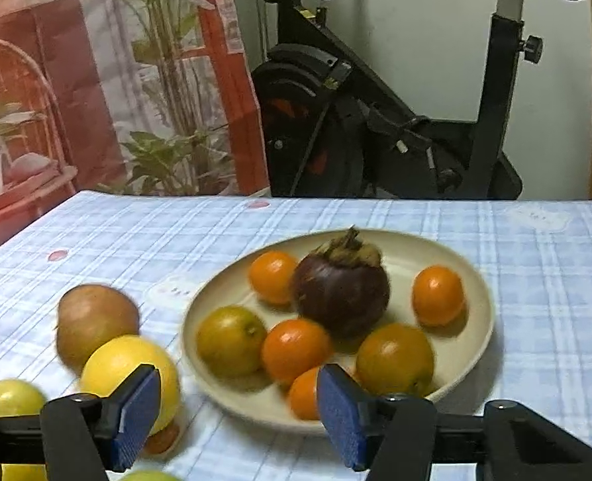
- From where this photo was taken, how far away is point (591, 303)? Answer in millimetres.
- approximately 295 millimetres
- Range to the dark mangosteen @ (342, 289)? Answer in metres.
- approximately 0.273 metres
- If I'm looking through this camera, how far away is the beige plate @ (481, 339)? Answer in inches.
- approximately 9.9 inches
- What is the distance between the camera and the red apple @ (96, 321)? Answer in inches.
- approximately 10.8 inches
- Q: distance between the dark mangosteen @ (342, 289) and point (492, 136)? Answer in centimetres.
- approximately 79.3 centimetres
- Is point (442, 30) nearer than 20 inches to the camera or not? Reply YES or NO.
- NO
